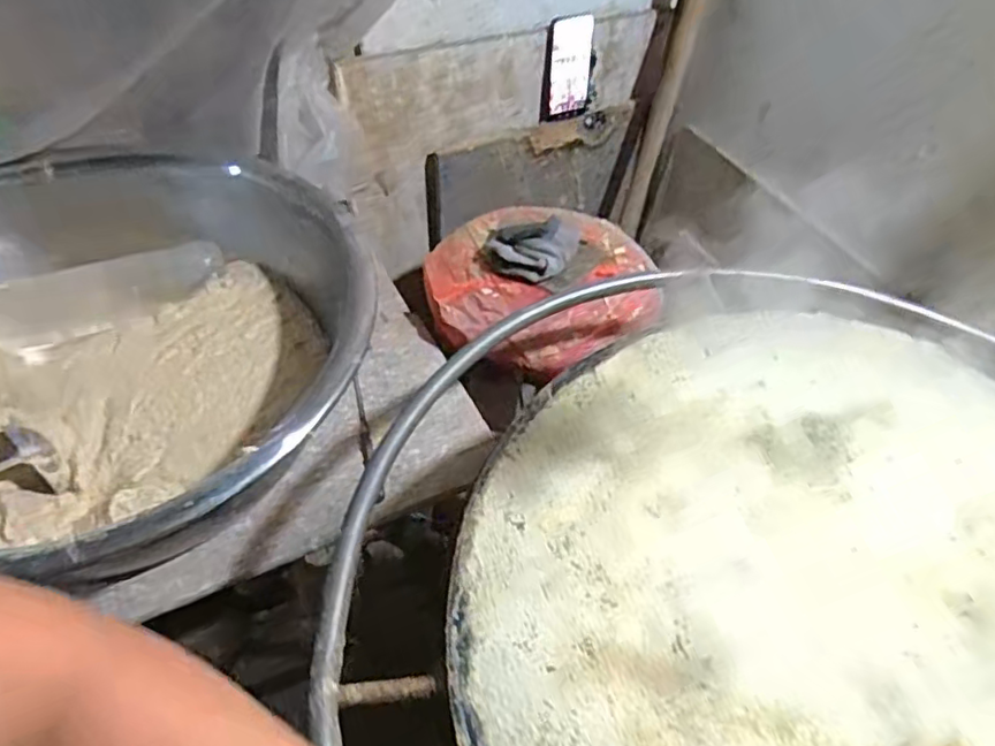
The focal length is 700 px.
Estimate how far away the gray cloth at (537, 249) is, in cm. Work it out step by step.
Edges: (486, 258), (580, 237)
Actual size parallel to the image plane ≈ 13.4 cm
Size in the image = √((580 − 486)² + (258 − 237)²) = 96 px
Distance = focal length × actual size ÷ size in the image = 700 × 13.4 ÷ 96 = 97.7 cm
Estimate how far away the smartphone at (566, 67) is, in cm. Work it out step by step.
Edges: (572, 15), (562, 119)
Actual size parallel to the image plane ≈ 17.0 cm
Size in the image = √((572 − 562)² + (119 − 15)²) = 104 px
Distance = focal length × actual size ÷ size in the image = 700 × 17.0 ÷ 104 = 114.4 cm
